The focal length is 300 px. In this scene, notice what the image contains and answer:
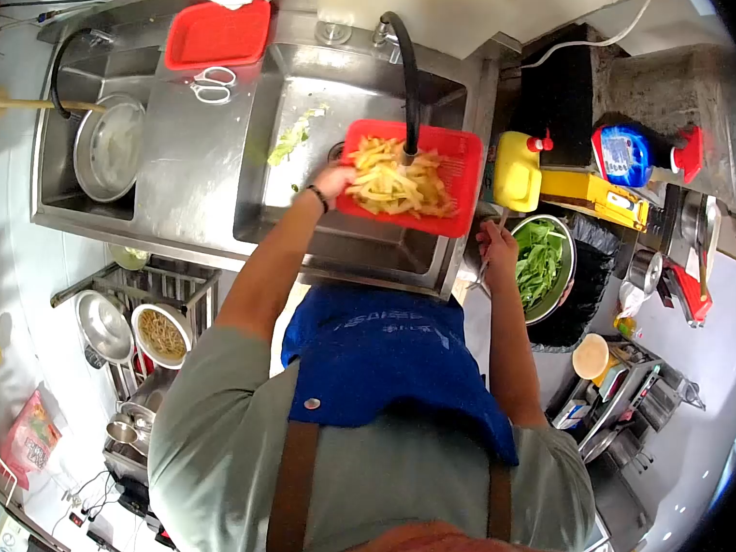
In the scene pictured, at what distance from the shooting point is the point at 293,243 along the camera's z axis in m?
0.49

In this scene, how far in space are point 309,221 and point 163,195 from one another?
412mm

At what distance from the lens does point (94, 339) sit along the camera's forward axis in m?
0.91

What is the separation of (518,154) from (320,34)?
1.810 feet

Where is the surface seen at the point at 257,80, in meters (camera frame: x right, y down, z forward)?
(-0.241, -0.444, 0.532)

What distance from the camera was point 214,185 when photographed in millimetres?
600

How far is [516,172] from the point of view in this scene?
630 mm

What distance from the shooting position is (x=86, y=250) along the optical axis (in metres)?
0.85

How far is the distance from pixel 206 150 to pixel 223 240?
0.23 meters

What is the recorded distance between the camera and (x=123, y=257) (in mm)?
1071

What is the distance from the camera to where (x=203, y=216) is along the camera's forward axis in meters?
0.62

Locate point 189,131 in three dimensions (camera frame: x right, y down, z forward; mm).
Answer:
(-416, -339, 545)

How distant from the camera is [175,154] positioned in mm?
557

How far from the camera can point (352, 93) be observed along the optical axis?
0.80 meters

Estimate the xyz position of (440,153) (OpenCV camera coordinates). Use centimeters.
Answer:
(15.0, -23.8, 54.2)

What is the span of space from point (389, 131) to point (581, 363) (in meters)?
2.11
